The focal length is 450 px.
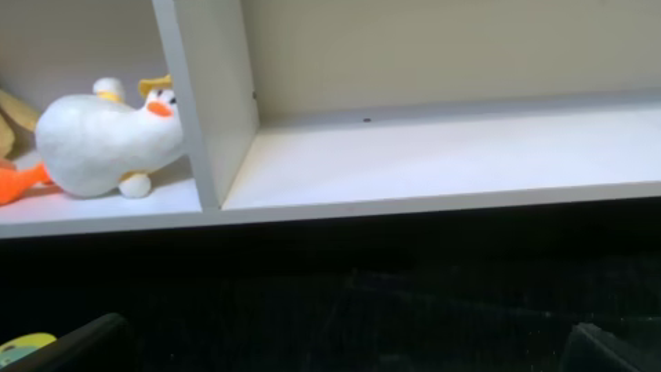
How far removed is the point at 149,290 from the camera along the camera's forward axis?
39.5 centimetres

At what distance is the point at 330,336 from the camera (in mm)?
324

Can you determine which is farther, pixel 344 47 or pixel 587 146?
pixel 344 47

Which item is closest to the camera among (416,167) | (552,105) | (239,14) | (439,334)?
(439,334)

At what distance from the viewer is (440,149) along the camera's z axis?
378mm

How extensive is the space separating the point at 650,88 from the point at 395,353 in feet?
1.32

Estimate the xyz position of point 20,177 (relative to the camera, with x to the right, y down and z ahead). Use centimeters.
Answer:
(-24.2, -0.7, 36.0)

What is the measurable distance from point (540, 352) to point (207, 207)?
24.5 cm

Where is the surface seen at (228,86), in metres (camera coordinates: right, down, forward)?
(-0.081, -0.080, 0.363)

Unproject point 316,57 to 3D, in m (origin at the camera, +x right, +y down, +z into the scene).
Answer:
(-0.014, -0.131, 0.460)

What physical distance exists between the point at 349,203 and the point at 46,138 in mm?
226

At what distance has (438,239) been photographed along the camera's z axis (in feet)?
1.36

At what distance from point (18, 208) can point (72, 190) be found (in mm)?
40

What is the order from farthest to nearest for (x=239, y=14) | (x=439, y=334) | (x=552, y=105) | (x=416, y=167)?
(x=552, y=105) → (x=239, y=14) → (x=416, y=167) → (x=439, y=334)

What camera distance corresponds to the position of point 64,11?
434 mm

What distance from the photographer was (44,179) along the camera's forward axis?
0.37 metres

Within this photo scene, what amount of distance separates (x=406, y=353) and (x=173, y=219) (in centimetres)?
18.6

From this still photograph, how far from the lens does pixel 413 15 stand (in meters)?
0.44

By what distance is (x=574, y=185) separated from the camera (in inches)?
11.95

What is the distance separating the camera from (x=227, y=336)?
0.33 metres

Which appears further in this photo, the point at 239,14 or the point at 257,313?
the point at 239,14

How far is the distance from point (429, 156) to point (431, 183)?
0.05 meters

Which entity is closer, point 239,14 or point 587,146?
point 587,146
